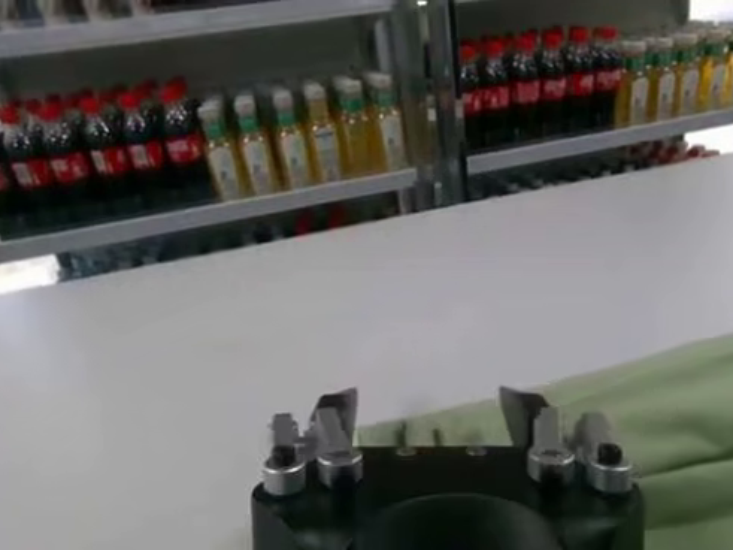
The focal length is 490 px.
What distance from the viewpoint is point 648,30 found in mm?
1333

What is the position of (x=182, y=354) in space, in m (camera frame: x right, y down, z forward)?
(-0.136, 0.060, 0.376)

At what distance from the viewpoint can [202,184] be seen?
1.06m

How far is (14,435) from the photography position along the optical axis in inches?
12.59

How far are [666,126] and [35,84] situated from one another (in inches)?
60.36

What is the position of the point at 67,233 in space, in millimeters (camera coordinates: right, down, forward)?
(-592, -81, 1017)

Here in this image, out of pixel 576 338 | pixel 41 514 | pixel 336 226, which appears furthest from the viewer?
pixel 336 226

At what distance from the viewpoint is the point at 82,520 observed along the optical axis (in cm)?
24.9

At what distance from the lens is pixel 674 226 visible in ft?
1.49

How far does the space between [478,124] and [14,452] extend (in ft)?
3.42

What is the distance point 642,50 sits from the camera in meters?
1.12

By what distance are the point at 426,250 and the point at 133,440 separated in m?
0.30

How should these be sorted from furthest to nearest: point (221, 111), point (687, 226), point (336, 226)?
point (336, 226)
point (221, 111)
point (687, 226)

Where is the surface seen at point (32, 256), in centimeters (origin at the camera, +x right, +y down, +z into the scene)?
(-67.4, -3.7, 103.8)

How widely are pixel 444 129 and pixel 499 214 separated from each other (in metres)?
0.48

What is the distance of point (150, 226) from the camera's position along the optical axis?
3.423ft

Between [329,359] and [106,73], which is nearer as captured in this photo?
[329,359]

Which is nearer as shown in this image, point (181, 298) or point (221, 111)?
point (181, 298)

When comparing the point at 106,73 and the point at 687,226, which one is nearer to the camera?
the point at 687,226

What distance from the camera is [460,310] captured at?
37.7 centimetres

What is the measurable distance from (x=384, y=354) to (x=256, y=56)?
45.64 inches

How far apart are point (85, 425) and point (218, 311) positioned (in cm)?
14.0

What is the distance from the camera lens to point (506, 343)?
1.074 ft
